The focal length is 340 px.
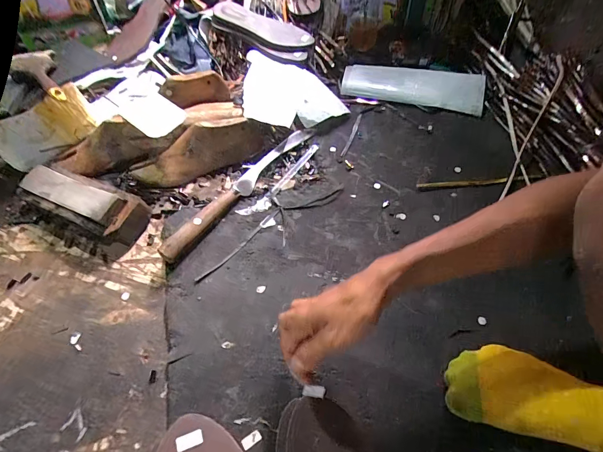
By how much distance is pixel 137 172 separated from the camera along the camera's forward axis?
634 mm

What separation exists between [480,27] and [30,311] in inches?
48.71

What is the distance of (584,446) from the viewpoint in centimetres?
38.6

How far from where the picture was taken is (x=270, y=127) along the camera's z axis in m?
0.639

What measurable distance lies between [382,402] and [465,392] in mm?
103

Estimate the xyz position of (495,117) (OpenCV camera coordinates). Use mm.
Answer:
(397, -222, 699)

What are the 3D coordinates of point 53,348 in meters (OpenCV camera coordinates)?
(-0.361, 0.178, 0.497)

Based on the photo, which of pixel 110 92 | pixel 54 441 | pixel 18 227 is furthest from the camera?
pixel 110 92

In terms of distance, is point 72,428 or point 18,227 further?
point 18,227

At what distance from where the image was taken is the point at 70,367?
48.3cm

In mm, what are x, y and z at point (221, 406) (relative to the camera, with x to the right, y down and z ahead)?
(-104, 234, 442)

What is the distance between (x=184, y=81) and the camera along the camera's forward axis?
67.7 cm

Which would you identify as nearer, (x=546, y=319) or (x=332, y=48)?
(x=546, y=319)

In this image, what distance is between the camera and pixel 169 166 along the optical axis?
629 mm

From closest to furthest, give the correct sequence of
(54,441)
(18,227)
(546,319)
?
(54,441), (546,319), (18,227)

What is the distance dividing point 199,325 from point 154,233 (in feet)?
0.636

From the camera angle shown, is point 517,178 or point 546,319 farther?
point 517,178

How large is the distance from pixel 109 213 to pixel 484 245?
0.525m

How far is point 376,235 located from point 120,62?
0.771 metres

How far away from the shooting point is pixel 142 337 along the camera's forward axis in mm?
498

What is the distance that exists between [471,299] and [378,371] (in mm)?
177

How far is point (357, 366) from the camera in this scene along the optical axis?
47.0 centimetres

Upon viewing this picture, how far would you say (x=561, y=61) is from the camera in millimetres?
703
